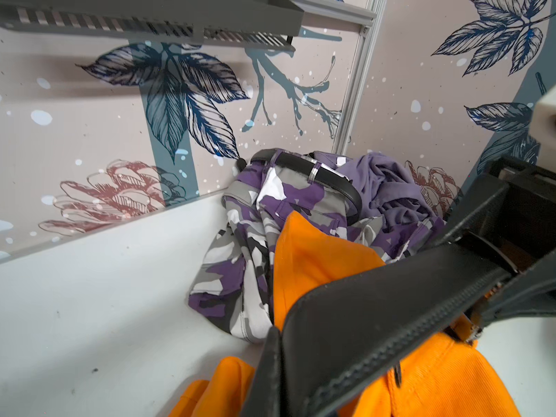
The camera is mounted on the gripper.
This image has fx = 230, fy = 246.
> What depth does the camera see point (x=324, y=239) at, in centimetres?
41.5cm
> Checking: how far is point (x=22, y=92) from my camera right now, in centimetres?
36.6cm
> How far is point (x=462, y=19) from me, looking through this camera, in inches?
20.6in
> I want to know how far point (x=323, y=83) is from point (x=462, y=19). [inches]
14.0in
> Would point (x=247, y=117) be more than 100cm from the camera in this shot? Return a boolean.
false
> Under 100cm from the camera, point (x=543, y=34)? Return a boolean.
true
